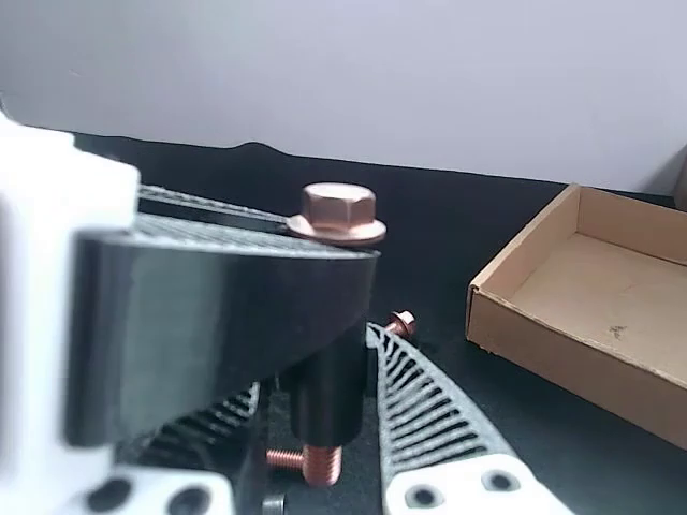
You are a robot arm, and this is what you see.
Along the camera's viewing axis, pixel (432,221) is 40.3 centimetres out.
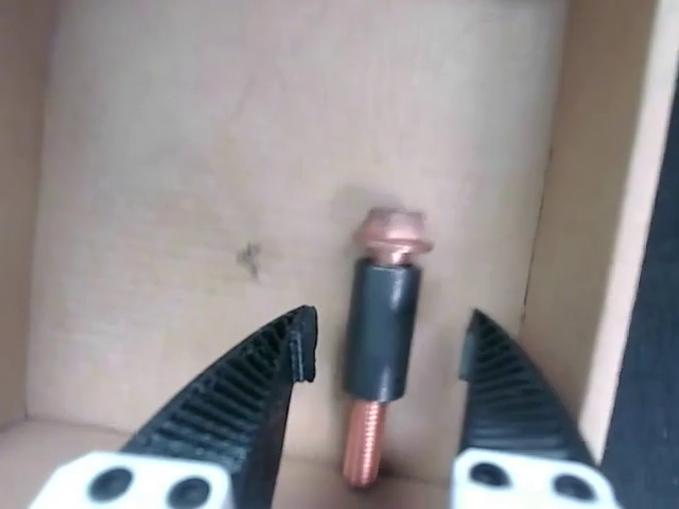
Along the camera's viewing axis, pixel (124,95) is 15.0 centimetres out.
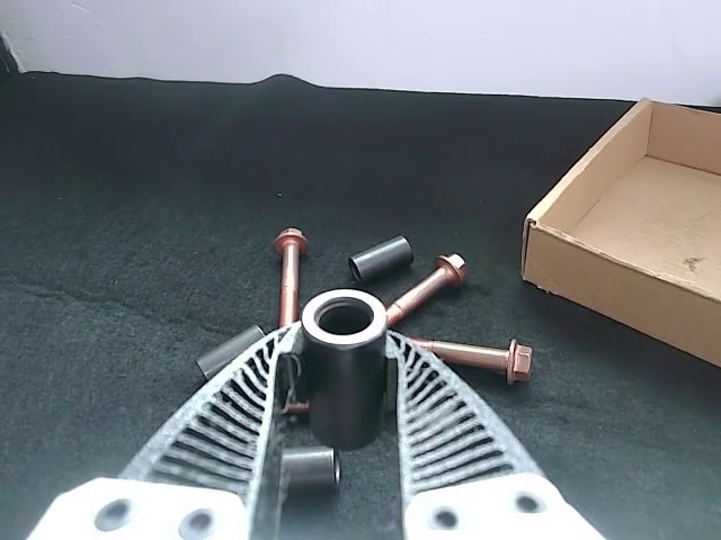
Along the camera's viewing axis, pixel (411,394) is 10.7 centimetres out.
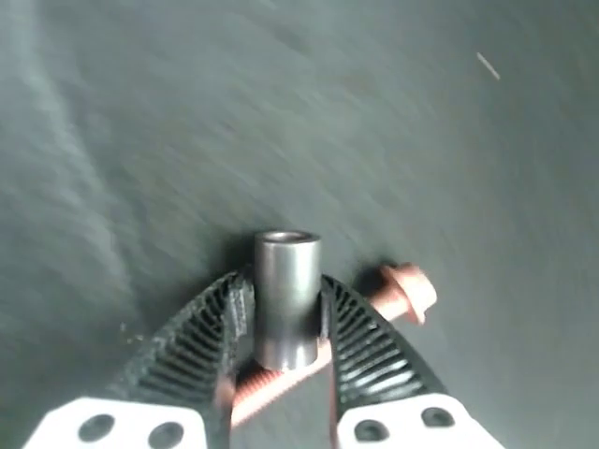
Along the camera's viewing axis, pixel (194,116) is 13.3 centimetres out.
